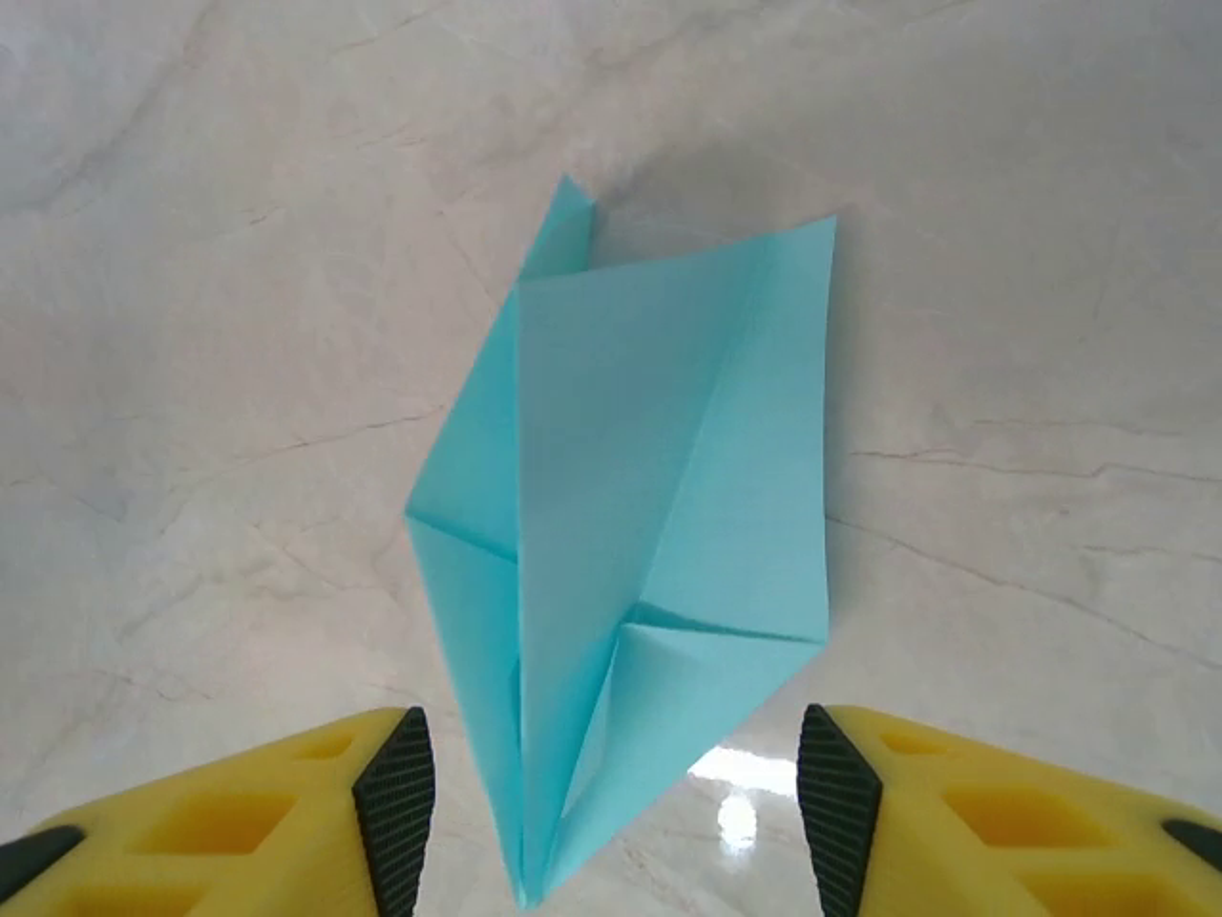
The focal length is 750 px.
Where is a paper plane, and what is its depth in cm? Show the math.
Pixel: (650, 554)
Edges: (412, 539), (825, 545)
Apparent size = sqrt((825 - 412)^2 + (545 - 539)^2) = 413 px
Real size ≈ 10.1 cm
Distance from the camera = focal length * real size / apparent size = 750 * 10.1 / 413 = 18.3 cm
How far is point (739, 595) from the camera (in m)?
0.190
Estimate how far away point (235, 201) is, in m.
0.266
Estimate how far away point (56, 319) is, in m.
0.322
